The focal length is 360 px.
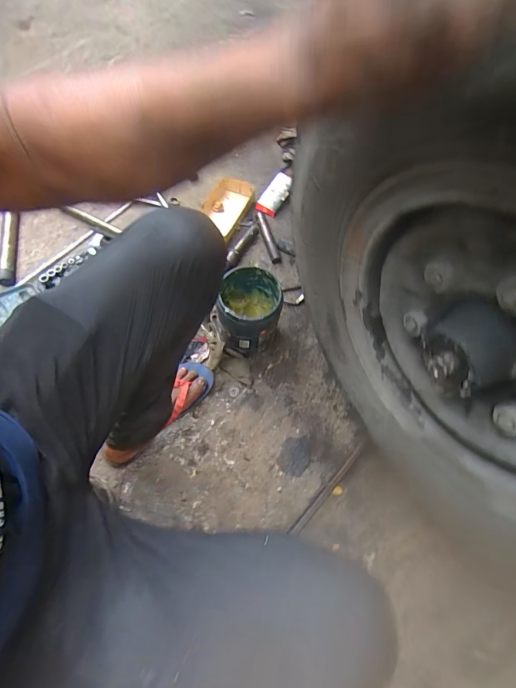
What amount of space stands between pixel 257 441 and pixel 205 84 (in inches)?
25.98

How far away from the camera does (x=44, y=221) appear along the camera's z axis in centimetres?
91.9

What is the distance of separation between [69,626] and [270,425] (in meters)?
0.51

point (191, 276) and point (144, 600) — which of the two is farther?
point (191, 276)

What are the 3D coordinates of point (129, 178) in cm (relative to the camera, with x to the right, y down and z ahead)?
(-8.7, -11.1, 24.1)

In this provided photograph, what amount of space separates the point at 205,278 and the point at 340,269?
0.21 meters

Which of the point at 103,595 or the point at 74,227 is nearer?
the point at 103,595

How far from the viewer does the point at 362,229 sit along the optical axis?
458mm

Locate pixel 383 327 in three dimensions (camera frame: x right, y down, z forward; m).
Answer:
(0.196, -0.026, 0.560)

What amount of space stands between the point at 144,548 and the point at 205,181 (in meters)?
0.89

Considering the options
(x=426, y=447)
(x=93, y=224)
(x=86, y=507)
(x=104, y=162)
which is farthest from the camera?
(x=93, y=224)

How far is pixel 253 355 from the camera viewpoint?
814 millimetres

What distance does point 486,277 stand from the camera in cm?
37.8

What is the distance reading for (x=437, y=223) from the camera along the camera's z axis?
37.6 cm

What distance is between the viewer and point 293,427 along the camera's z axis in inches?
30.32

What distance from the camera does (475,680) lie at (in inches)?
24.86

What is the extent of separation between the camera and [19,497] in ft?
1.11

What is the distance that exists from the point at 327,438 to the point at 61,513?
0.53 m

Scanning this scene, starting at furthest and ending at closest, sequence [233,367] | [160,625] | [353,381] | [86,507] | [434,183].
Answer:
[233,367]
[353,381]
[86,507]
[434,183]
[160,625]

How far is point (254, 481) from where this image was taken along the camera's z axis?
28.55 inches

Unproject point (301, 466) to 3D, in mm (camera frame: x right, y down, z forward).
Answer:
(90, 254, 742)

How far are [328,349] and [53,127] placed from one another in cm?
52.1
